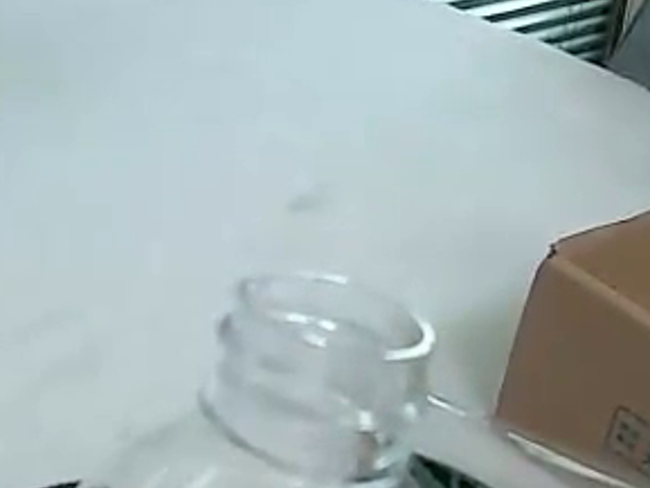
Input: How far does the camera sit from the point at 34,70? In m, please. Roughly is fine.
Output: It's about 0.46 metres away.
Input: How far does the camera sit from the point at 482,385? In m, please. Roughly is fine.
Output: It's about 0.31 metres away.
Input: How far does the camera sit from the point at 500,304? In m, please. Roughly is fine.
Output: It's about 0.35 metres away.
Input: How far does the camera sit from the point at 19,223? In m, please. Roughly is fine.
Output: It's about 0.36 metres away.
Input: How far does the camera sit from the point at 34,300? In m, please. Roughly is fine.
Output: It's about 0.32 metres away.
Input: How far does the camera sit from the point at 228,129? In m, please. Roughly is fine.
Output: It's about 0.44 metres away.
